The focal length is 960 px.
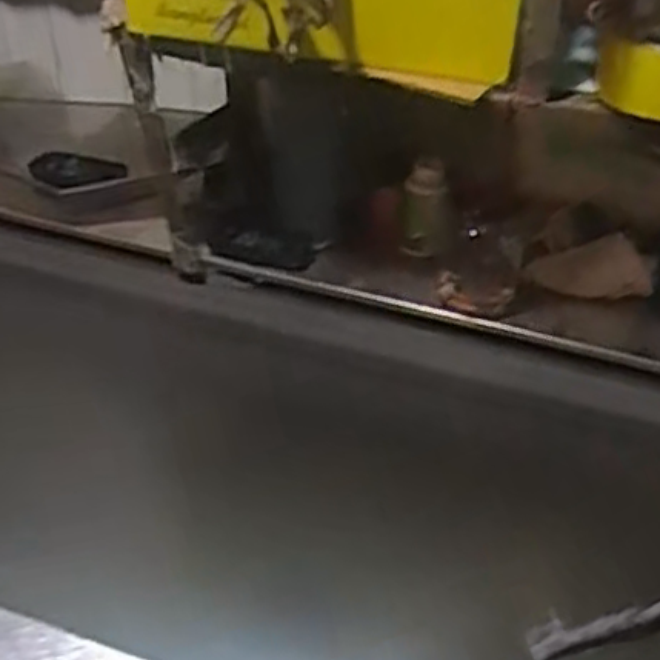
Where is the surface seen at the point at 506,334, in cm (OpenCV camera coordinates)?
(17.9, 0.5, 96.4)

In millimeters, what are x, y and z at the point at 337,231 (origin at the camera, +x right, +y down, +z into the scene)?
(9, -112, 1090)

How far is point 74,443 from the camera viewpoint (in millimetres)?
1097

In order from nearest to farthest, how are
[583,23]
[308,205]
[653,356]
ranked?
1. [583,23]
2. [653,356]
3. [308,205]

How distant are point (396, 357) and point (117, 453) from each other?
33.9cm

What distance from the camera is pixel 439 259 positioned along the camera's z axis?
107.3cm

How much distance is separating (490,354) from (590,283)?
169 millimetres

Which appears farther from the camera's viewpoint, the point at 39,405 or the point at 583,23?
the point at 39,405

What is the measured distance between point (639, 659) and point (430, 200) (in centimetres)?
54.6

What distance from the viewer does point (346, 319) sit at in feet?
3.21

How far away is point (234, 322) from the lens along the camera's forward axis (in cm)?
99.4

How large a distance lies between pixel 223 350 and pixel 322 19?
0.35 m

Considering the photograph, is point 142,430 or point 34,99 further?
point 34,99

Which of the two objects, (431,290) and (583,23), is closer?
(583,23)

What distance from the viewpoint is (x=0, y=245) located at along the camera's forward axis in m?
1.11

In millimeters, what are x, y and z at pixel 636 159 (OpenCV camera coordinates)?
(322, -180, 990)

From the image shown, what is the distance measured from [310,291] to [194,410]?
0.566ft

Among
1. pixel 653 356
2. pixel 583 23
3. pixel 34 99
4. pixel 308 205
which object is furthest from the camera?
pixel 34 99

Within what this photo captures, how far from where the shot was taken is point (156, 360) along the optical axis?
3.310 feet

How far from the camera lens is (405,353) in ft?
3.11

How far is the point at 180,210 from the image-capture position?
1.12m

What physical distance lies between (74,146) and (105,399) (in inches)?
13.86

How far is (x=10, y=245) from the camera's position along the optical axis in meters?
1.11
